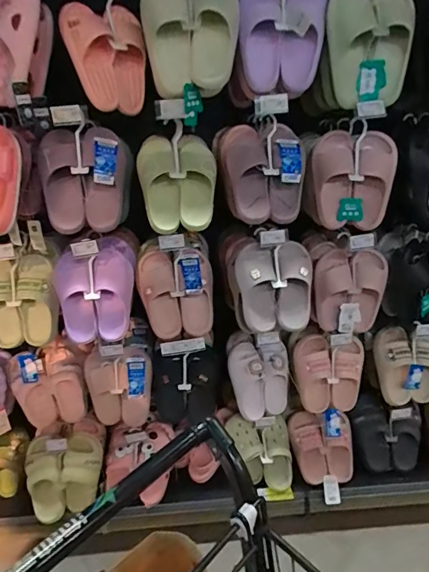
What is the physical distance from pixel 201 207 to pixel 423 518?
4.820 feet

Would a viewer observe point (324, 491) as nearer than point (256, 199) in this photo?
No

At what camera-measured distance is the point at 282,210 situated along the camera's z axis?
1.13 m

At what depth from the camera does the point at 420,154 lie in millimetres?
1217

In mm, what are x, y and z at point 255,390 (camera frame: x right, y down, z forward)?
(137, 348, 1389)

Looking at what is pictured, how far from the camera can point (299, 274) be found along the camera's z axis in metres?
1.18

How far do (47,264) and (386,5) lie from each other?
3.724ft

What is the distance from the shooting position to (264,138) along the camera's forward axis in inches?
45.42

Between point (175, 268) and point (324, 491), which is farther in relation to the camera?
point (324, 491)

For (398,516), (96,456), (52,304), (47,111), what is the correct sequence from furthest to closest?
(398,516) > (96,456) > (52,304) > (47,111)

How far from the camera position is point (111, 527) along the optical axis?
1.46 meters

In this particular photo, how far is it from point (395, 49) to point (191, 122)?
0.54 meters

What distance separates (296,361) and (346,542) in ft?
2.19

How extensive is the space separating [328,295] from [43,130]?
3.138ft

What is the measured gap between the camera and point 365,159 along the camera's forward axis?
3.913 feet

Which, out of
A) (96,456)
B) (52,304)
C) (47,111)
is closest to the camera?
(47,111)

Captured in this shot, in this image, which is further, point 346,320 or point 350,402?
point 350,402

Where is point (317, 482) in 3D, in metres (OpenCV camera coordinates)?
(0.384, 0.731, 1.557)

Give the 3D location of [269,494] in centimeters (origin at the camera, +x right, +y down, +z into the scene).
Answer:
(20.1, 75.7, 151.9)

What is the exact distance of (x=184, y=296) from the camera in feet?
4.11

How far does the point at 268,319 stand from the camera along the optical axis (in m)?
1.24

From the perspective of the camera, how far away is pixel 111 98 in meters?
1.05

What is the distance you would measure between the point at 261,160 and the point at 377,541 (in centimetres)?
135.3
